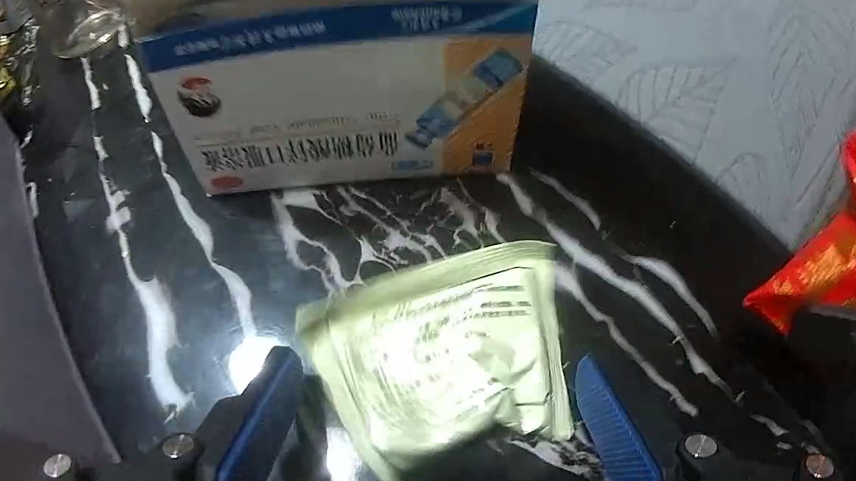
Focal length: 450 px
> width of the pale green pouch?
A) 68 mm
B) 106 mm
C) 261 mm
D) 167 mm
A) 68 mm
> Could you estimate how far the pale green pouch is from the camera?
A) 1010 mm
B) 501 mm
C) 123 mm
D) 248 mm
C) 123 mm
